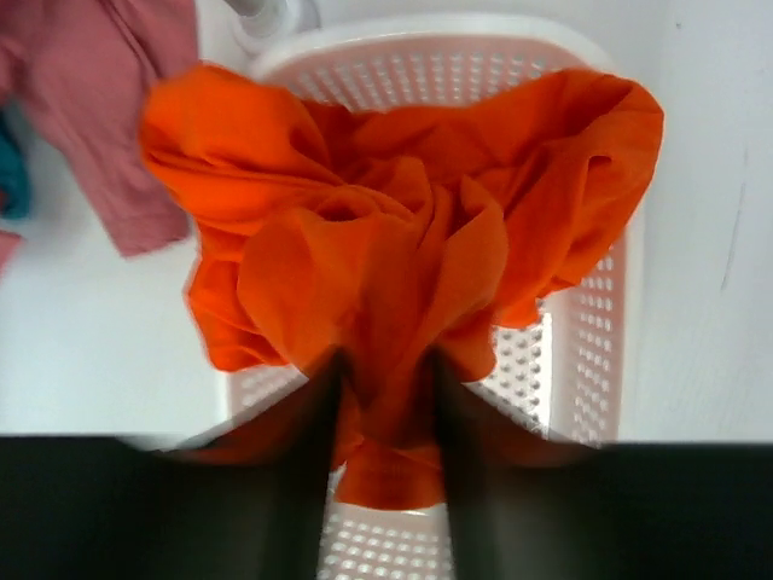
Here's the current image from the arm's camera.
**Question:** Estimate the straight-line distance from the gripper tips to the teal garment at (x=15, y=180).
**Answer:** 408 millimetres

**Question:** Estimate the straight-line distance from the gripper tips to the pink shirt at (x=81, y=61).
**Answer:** 355 millimetres

